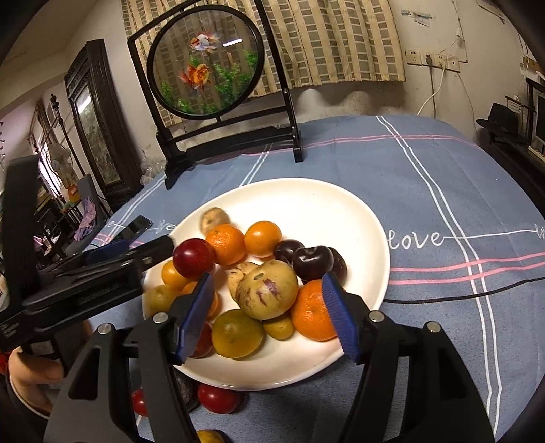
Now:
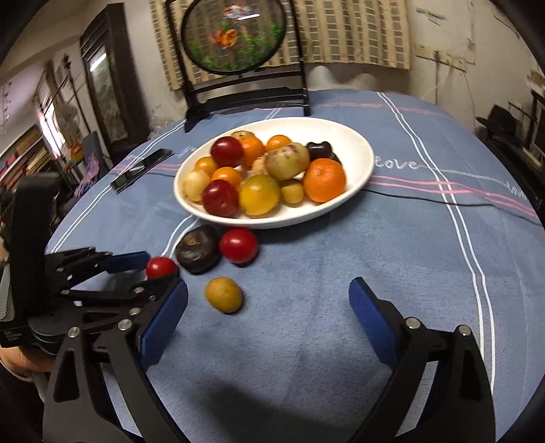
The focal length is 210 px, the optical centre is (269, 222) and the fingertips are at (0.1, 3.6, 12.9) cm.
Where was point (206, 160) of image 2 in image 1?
[173, 268]
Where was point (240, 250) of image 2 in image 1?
[220, 404]
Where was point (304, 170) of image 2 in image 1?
[291, 305]
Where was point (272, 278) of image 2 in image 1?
[259, 431]
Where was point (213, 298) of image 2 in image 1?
out of view
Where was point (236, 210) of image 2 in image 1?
[210, 351]
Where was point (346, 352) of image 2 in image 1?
out of view
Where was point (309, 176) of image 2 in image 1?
[299, 313]
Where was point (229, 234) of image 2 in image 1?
[204, 389]
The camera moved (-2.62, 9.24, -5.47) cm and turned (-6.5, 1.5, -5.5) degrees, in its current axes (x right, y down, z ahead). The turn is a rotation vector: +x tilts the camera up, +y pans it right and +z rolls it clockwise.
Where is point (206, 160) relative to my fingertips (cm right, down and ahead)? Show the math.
In image 1: (173, 268)
Lens distortion: too large to triangulate
Depth ≈ 25.2 cm
Right of the camera ≈ -8.0 cm
Down from the camera ≈ -7.9 cm
Offset = (right, down, depth) - fingertips = (-8.0, -7.9, 25.2) - (0.1, 3.6, 12.9) = (-8.1, -11.5, 12.3) cm
Between the fingers? no
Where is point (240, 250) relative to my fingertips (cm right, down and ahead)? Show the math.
In image 1: (220, 404)
Lens distortion: too large to triangulate
Depth ≈ 16.9 cm
Right of the camera = (x - centre x) · depth / focal length = (240 - 269) · 16.9 / 210 = -2.3 cm
Down from the camera = (y - centre y) · depth / focal length = (250 - 222) · 16.9 / 210 = 2.3 cm
Offset = (right, down, depth) - fingertips = (-2.3, 2.3, 16.9) - (0.1, 3.6, 12.9) = (-2.4, -1.3, 4.0) cm
Between the fingers? no
